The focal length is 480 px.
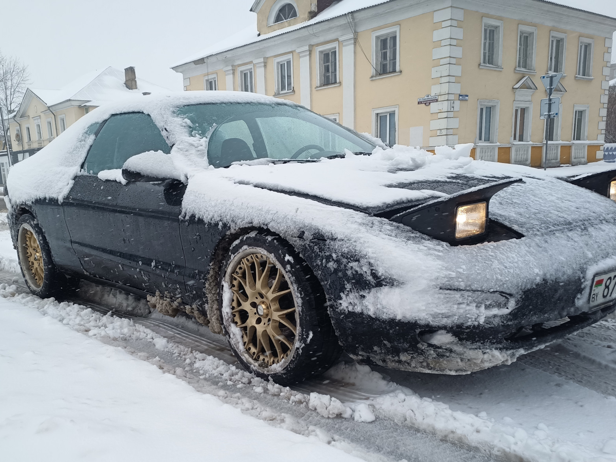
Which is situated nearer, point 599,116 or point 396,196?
point 396,196

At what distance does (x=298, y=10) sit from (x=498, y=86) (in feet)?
29.9

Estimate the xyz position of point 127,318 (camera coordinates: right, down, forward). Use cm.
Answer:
(-120, 58, 315)

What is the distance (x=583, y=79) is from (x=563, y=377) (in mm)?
23159

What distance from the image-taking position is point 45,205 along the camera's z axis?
3484mm

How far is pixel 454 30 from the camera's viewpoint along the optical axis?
16.5 metres

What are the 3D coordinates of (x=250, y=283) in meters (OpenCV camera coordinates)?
(-0.26, 0.24, 2.19)

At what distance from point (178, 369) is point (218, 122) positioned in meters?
1.43

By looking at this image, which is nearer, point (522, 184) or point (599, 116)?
point (522, 184)

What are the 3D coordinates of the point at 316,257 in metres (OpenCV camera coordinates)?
(0.03, 0.11, 1.92)

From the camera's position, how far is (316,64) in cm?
2018

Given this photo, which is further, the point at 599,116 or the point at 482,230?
the point at 599,116

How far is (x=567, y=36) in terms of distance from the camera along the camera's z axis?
2047 centimetres

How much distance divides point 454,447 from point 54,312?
2.75 m

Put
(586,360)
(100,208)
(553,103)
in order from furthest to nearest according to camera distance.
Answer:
(553,103) > (100,208) > (586,360)

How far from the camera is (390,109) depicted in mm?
18409

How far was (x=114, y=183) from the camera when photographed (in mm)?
2925

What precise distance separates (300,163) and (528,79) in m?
19.4

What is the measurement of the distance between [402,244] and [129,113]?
84.8 inches

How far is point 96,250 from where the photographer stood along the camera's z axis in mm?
3073

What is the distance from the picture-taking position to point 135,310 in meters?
3.38

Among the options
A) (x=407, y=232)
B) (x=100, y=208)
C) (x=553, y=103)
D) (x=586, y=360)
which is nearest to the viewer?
(x=407, y=232)

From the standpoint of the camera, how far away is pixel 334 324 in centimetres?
194
